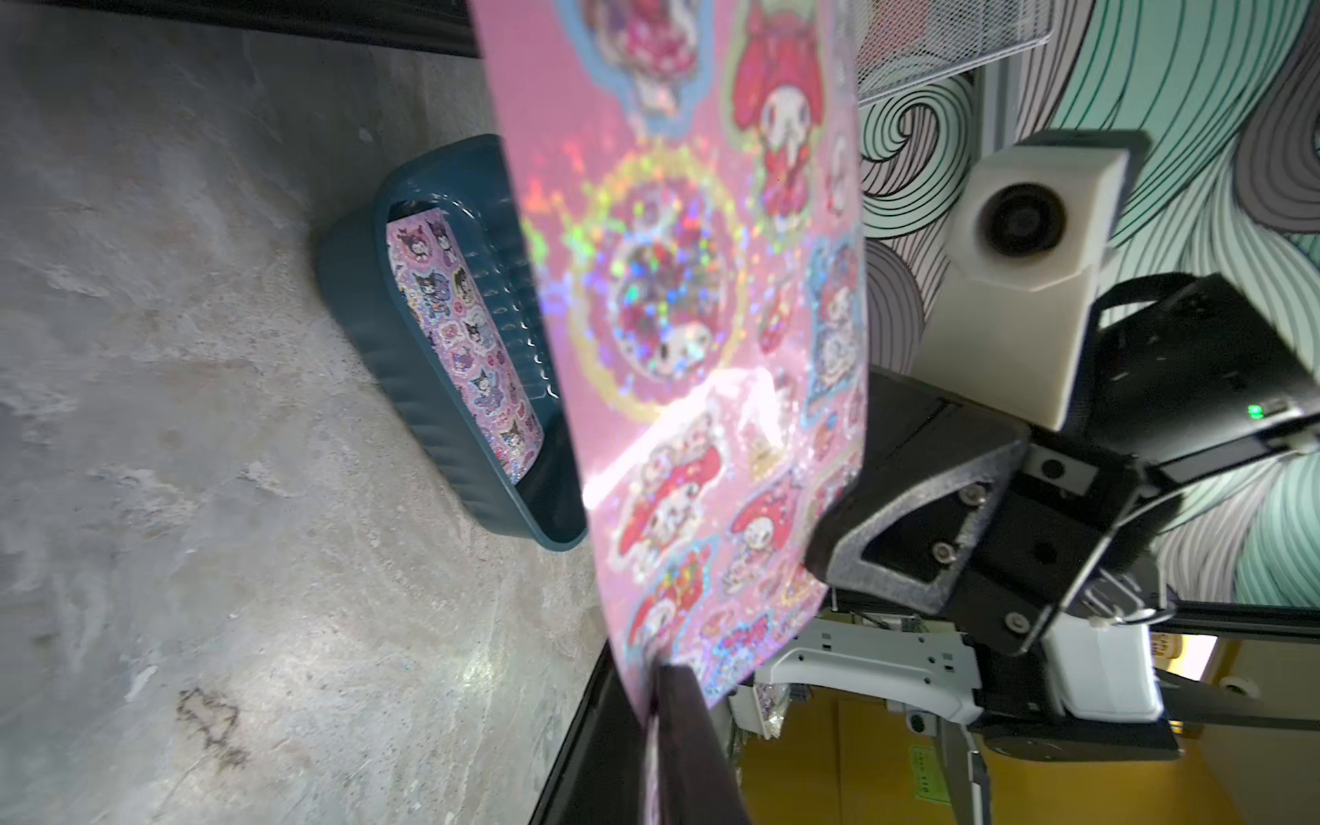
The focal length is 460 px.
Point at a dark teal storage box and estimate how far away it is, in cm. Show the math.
Position in the image: (401, 350)
Opposite edges: (398, 168), (487, 529)
Size in pixels = sqrt((487 - 398)^2 + (529 - 168)^2) = 372 px
Actual size ≈ 20.7 cm
Distance = focal length * actual size / size in pixels = 460 * 20.7 / 372 = 25.6 cm
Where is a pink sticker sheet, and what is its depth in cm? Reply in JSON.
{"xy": [428, 265], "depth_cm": 29.2}
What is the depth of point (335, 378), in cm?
25.0
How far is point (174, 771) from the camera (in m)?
0.182
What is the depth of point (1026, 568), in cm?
15.7
